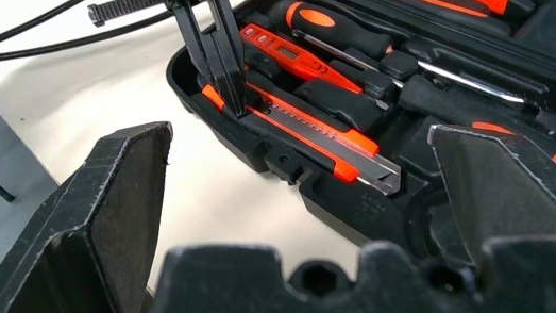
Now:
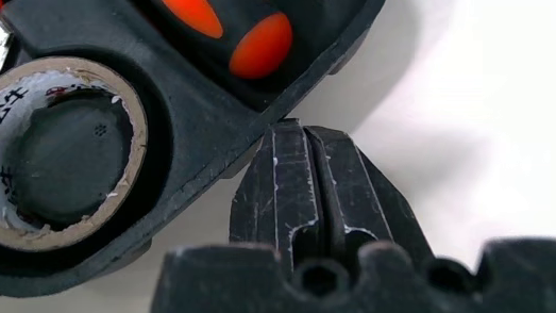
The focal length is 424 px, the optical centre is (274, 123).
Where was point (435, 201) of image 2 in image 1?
out of view
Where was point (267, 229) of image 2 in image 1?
on the gripper
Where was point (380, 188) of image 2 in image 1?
on the gripper
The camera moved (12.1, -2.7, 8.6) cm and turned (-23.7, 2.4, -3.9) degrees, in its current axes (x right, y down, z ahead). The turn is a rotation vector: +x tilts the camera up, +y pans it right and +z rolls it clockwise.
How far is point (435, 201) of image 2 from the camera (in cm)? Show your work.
Match in image 1: out of view, so can't triangulate
Depth ≈ 12.4 cm
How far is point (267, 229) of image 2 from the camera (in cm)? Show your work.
Match in image 1: it moves with the camera, so can't triangulate
Depth ≈ 6.5 cm
